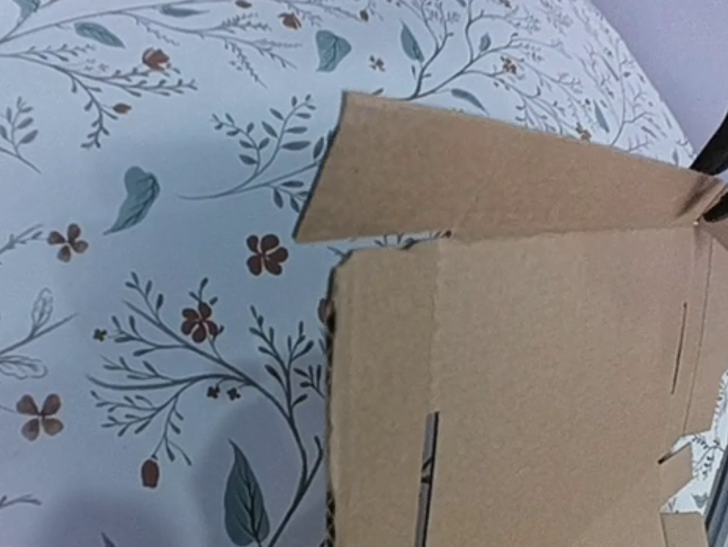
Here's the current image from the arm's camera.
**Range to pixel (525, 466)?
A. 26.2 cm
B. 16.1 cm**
B

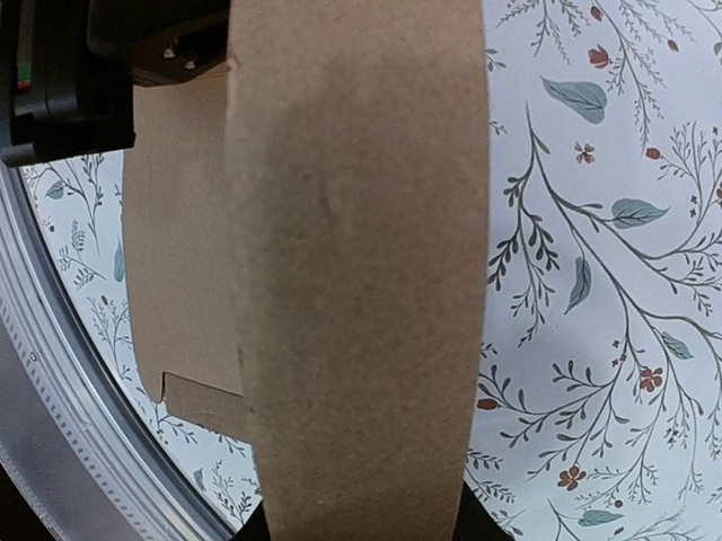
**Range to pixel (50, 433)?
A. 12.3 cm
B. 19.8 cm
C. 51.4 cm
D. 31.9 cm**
D

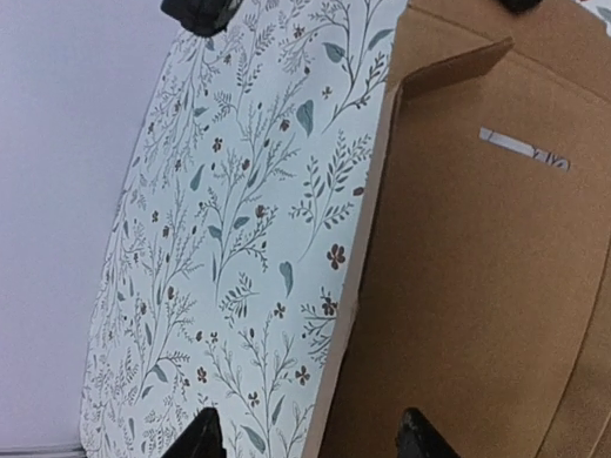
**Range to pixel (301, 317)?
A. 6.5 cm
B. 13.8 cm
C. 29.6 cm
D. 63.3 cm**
C

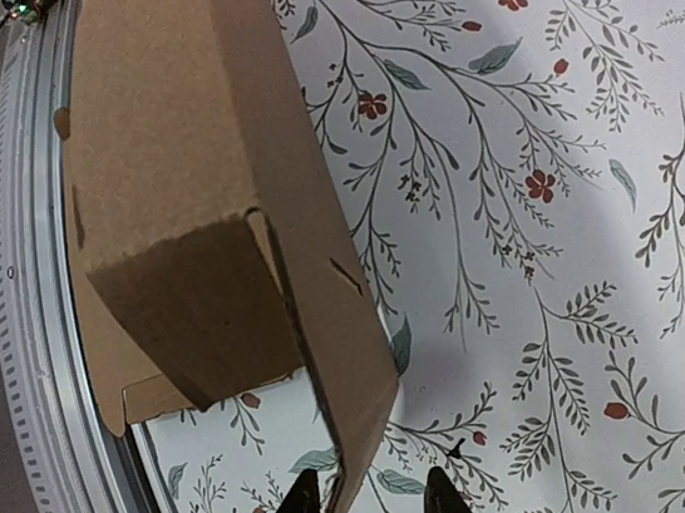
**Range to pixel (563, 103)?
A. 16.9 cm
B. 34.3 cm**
A

